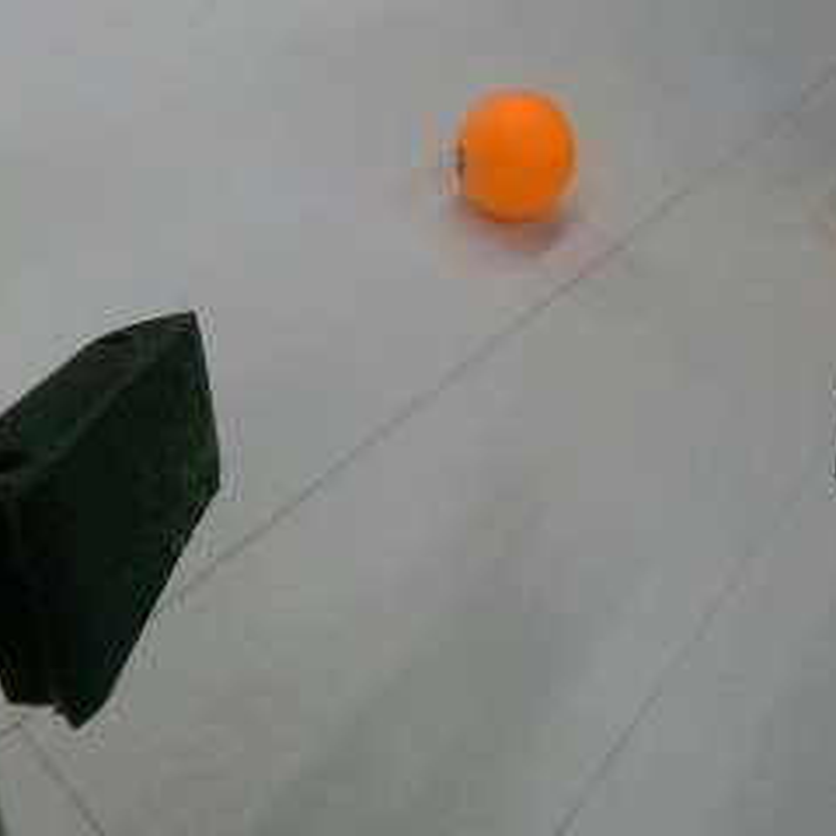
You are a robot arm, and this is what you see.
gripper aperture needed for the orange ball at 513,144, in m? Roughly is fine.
0.04 m
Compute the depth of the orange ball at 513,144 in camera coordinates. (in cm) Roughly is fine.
23 cm
